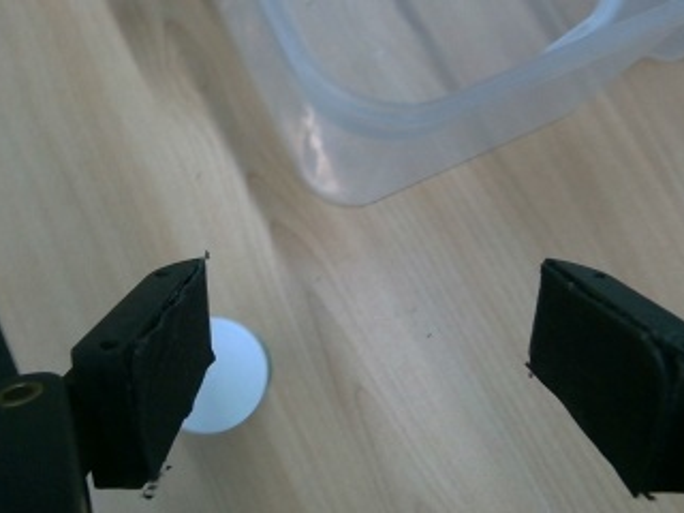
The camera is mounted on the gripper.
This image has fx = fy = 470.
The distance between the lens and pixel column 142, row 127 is 23.2 centimeters.
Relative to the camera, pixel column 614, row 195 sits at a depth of 25.4 centimeters.
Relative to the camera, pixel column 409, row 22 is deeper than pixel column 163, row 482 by 5.9 centimeters.
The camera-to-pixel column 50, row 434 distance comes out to 5.6 centimeters.
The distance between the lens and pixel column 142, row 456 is 6.9 centimeters.
